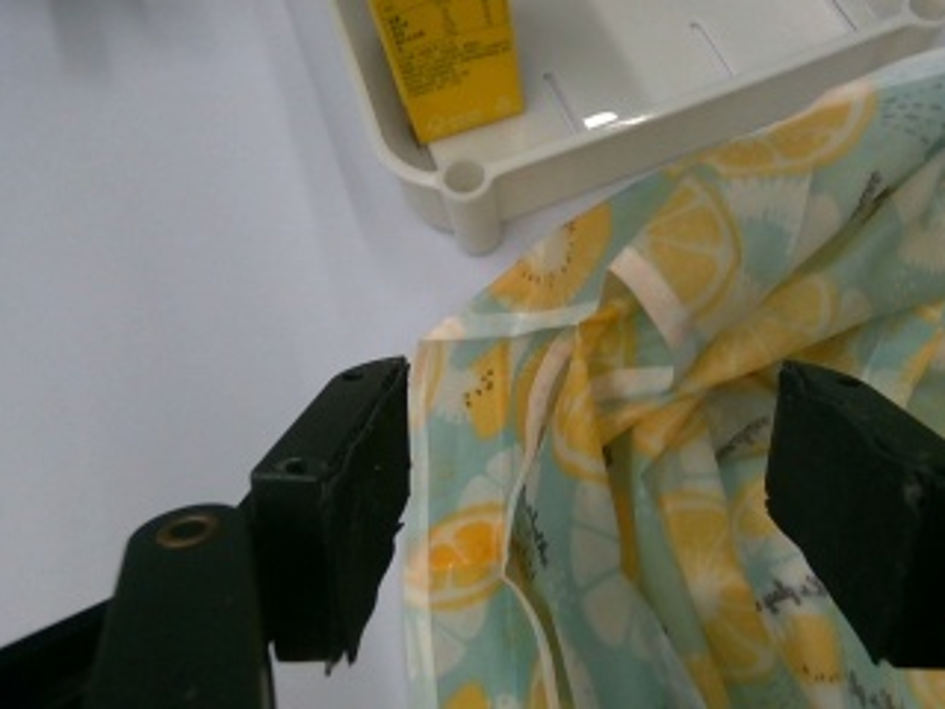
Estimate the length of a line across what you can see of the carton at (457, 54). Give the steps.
Real span ~ 4.1 cm
Edge pixels: (394, 74), (512, 37)
Span in pixels = sqrt((512 - 394)**2 + (74 - 37)**2) = 124 px
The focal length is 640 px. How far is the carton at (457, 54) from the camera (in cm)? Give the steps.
Distance from the camera = focal length * real span / span in pixels = 640 * 4.1 / 124 = 21.2 cm
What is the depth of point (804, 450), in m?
0.09
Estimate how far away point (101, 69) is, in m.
0.27
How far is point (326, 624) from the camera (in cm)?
7.0
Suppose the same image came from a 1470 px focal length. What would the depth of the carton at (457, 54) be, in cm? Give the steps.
Distance from the camera = focal length * real span / span in pixels = 1470 * 4.1 / 124 = 48.6 cm
